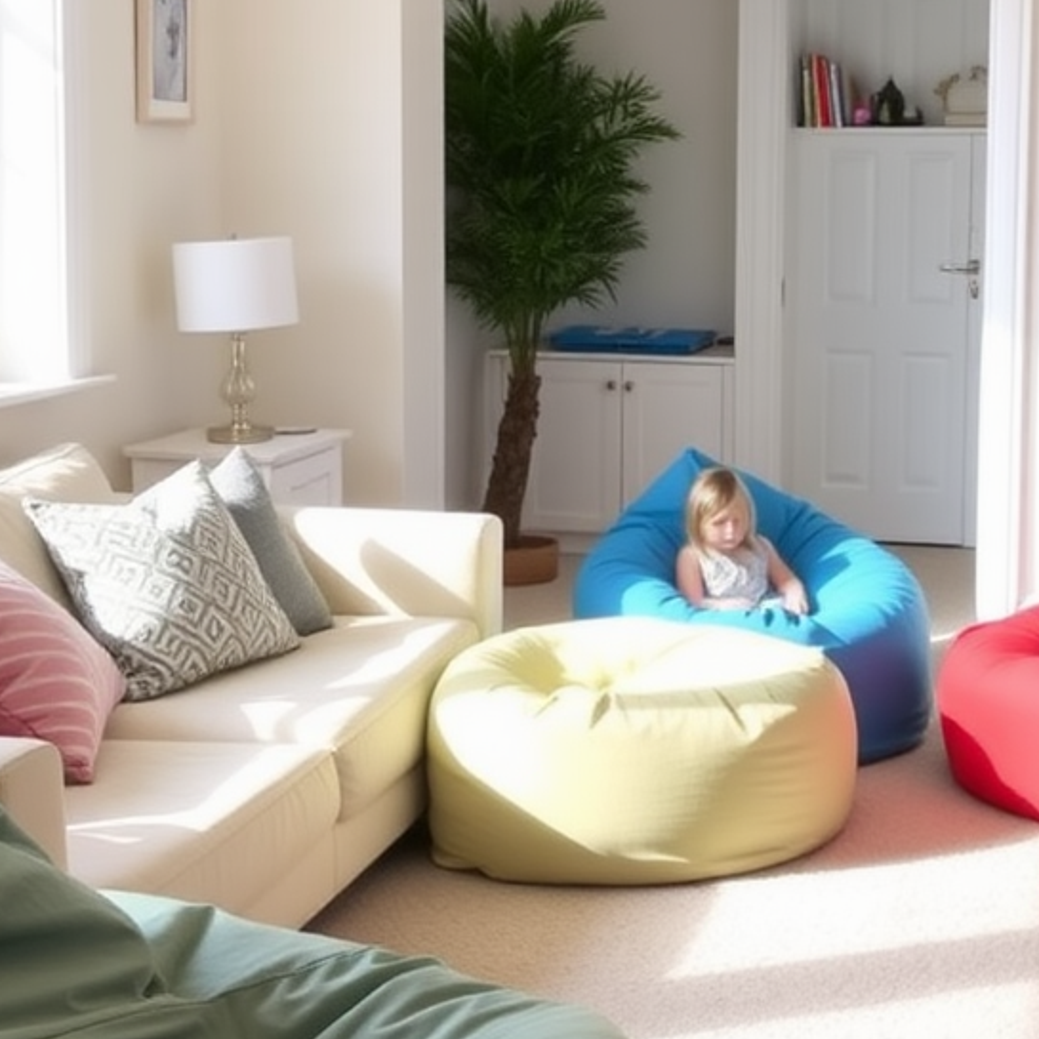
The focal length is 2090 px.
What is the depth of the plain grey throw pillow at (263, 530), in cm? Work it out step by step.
Edges: (225, 454), (314, 634)
True size ≈ 40.4 cm
Apparent size = √((314 - 225)² + (634 - 454)²) = 201 px
Depth = focal length · true size / apparent size = 2090 · 40.4 / 201 = 420.1 cm
